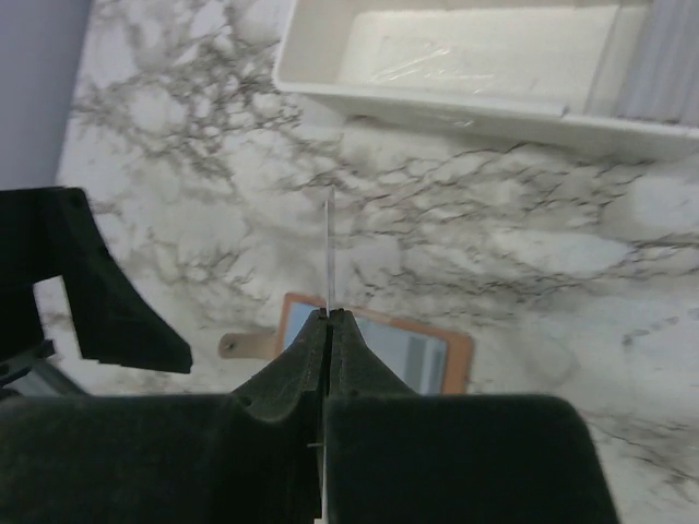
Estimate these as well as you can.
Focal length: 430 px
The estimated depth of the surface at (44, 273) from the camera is 9.2 inches.
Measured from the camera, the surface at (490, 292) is 11.0 inches away.
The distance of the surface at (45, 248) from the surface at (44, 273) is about 0.5 inches.
